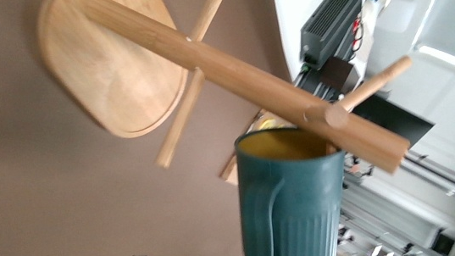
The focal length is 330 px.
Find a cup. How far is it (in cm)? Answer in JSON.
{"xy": [291, 212], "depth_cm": 20.2}
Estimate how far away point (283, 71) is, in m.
0.796
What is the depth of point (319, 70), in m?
0.890
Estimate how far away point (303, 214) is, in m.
0.202
